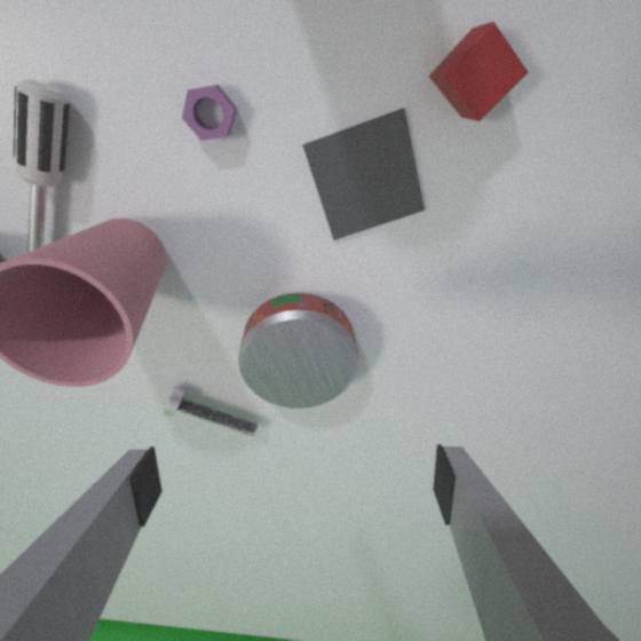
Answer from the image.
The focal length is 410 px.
Query: Depth of the bolt at (207, 413) from the viewer?
Result: The depth of the bolt at (207, 413) is 33.3 cm.
Query: Determine whether the can at (298, 350) is located at a distance greater than 15 cm from the camera. Answer yes or no.
Result: yes
Query: The surface at (426, 556) and the tile at (366, 174): which one is nearer to the camera?
Result: For the surface at (426, 556) versus the tile at (366, 174), closer to the camera is the tile at (366, 174).
Query: The screwdriver at (39, 147): more than 13 cm from the lens or not? Answer yes or no.
Result: yes
Query: Ranking the block at (479, 72) and the surface at (418, 159) by distance from the camera, which comes out farther?
Result: Looking at the block at (479, 72) and the surface at (418, 159), the one further back is the surface at (418, 159).
Query: How far back from the lens is the nut at (195, 118)?
Result: Looking through the camera, the nut at (195, 118) is about 23.0 cm away.
Query: please estimate depth for the cup at (72, 311)
Result: The estimated depth of the cup at (72, 311) from the camera is 24.6 cm.
